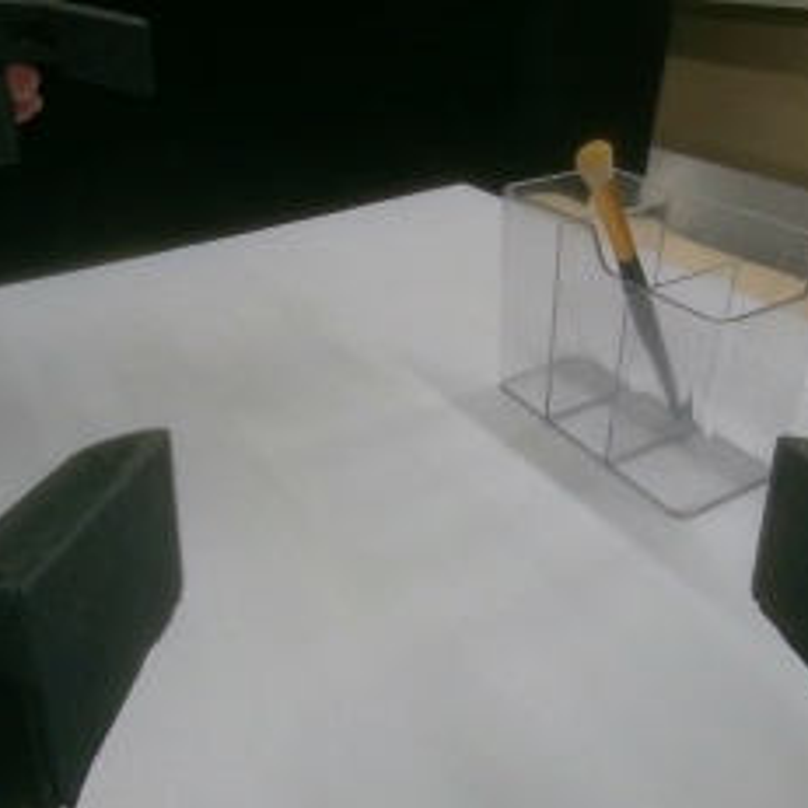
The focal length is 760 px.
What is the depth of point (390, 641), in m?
0.25
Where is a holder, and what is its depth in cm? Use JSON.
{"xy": [659, 365], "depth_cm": 27.9}
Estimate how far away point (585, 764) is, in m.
0.21
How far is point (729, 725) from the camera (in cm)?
22.3
